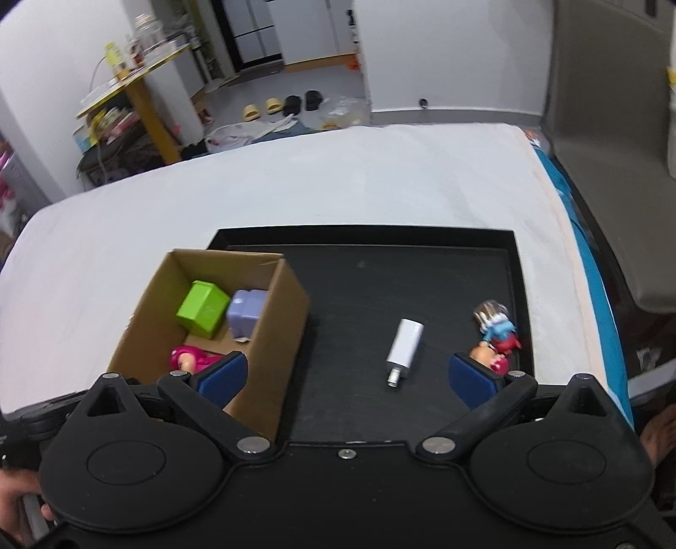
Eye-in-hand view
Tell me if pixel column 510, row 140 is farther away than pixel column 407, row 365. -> yes
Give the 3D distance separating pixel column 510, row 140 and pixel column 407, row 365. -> Looks like 45.2 centimetres.
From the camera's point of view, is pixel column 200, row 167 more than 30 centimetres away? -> yes
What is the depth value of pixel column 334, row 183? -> About 47.9 centimetres.
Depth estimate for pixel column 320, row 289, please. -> That's 36.4 centimetres.
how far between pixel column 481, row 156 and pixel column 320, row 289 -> The distance is about 34.2 centimetres.
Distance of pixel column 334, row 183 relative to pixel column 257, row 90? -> My estimate is 212.4 centimetres.
